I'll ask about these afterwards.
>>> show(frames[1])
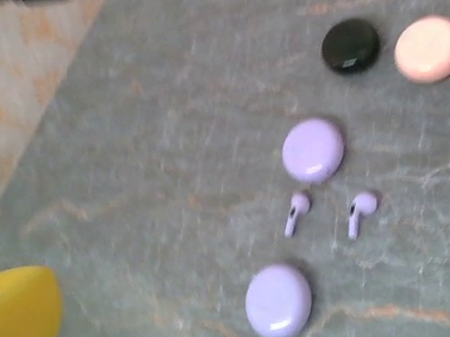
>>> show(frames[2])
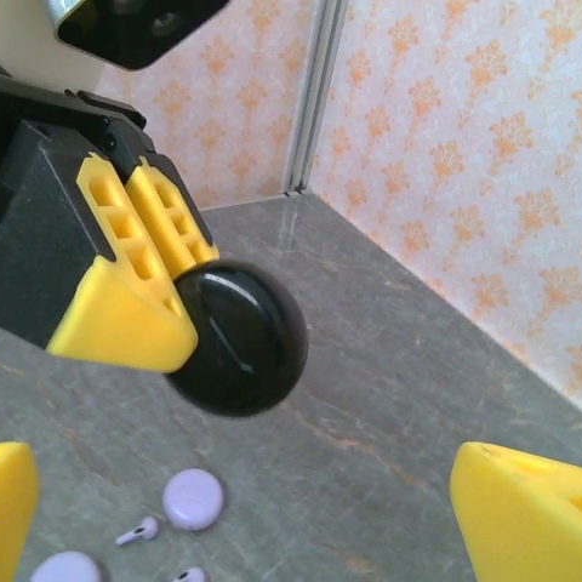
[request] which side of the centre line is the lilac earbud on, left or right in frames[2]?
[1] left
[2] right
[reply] [1] left
